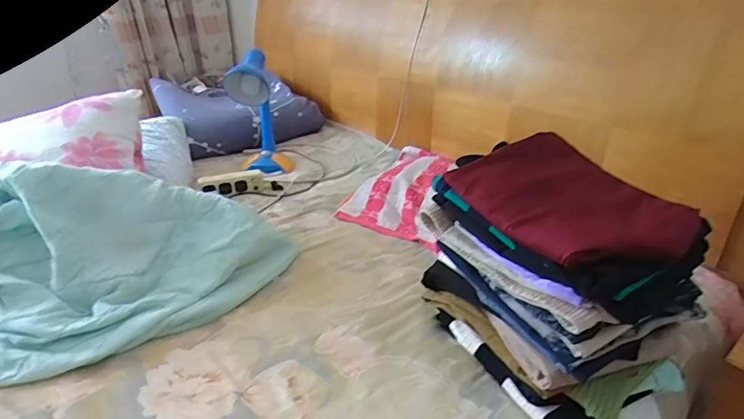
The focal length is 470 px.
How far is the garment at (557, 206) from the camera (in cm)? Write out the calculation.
Endpoints: (485, 156), (679, 258)
Actual span ≈ 29.7 cm
Span in the image = √((679 − 485)² + (258 − 156)²) = 219 px
Depth = focal length × actual span ÷ span in the image = 470 × 29.7 ÷ 219 = 63.7 cm
